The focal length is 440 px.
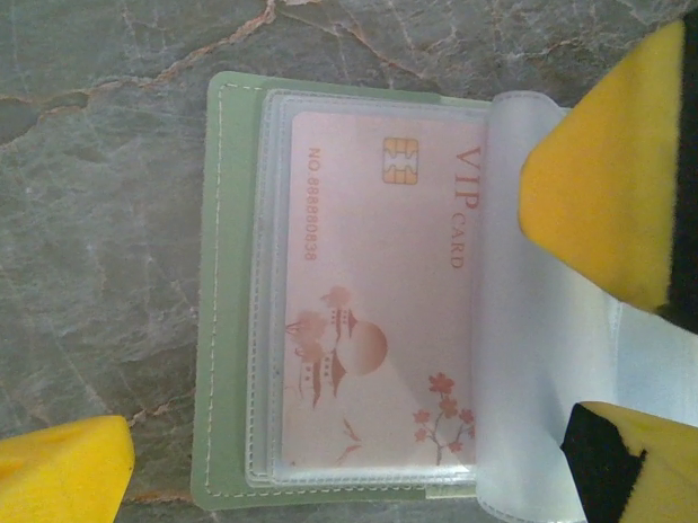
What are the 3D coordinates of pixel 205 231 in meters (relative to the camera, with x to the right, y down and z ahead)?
(-0.034, -0.007, 0.106)

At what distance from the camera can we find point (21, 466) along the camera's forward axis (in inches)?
2.71

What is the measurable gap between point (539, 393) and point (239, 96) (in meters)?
0.100

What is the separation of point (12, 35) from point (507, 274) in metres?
0.136

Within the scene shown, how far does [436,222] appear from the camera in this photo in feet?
0.362

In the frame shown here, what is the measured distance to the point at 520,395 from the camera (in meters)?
0.106

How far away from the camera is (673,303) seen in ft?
0.170

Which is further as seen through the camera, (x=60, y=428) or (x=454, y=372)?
(x=454, y=372)

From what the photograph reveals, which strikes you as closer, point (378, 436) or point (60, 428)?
point (60, 428)

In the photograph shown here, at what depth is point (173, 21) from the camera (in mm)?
114

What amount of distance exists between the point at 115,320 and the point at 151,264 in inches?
0.66

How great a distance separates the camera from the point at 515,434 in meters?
0.106

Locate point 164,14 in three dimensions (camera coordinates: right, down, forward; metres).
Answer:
(-0.048, -0.064, 0.113)

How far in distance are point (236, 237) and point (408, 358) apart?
51mm

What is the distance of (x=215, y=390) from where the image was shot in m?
0.106

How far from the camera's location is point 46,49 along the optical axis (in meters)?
0.110

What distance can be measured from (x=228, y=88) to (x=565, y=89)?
92mm

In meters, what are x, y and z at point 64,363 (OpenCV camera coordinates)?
(-0.071, 0.025, 0.109)

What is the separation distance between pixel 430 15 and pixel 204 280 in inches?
3.65

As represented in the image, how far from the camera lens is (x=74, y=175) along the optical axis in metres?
0.110

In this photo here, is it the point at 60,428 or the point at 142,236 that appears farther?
the point at 142,236
